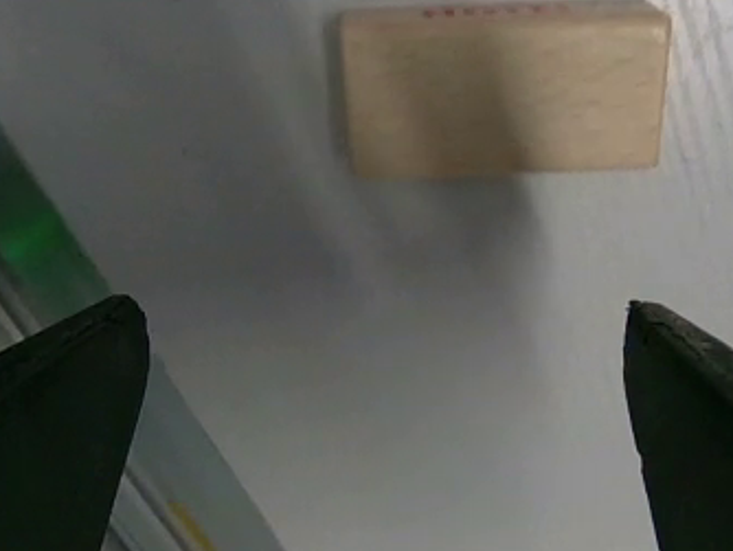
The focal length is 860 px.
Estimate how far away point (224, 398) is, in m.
0.201
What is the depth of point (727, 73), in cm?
17.0
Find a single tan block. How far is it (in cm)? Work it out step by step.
Pixel: (505, 86)
Edge pixels: (329, 98), (664, 82)
Size in pixels = sqrt((664 - 329)^2 + (98 - 82)^2) = 335 px
Physical size: about 6.4 cm
Depth = focal length * physical size / size in pixels = 860 * 6.4 / 335 = 16.4 cm
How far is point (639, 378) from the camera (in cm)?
13.6
